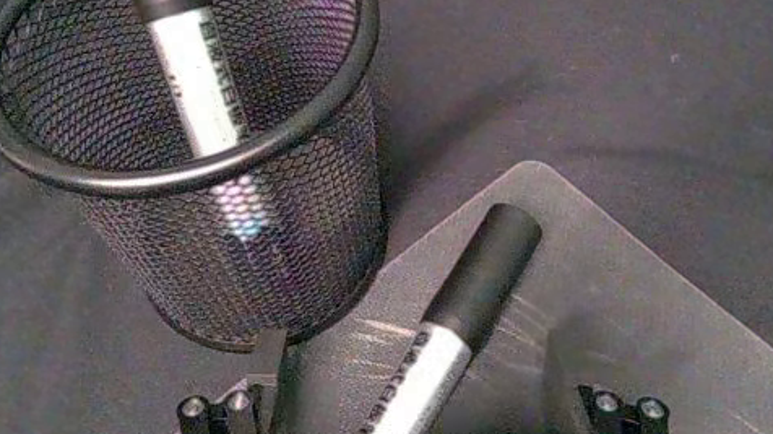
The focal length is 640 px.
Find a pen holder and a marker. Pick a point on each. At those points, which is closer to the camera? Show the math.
Pen holder: pixel (278, 243), depth ~ 14.9 cm
Marker: pixel (445, 334), depth ~ 17.8 cm
Depths: 14.9 < 17.8
Answer: pen holder
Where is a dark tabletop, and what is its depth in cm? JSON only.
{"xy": [603, 2], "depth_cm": 27.9}
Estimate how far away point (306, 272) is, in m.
0.166
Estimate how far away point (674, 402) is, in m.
0.182
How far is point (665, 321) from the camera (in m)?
0.196
